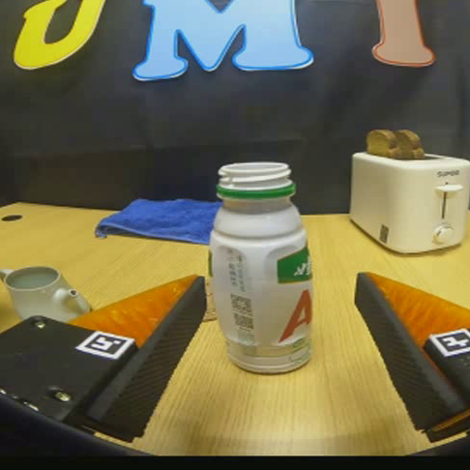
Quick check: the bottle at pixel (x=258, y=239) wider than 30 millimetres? Yes.
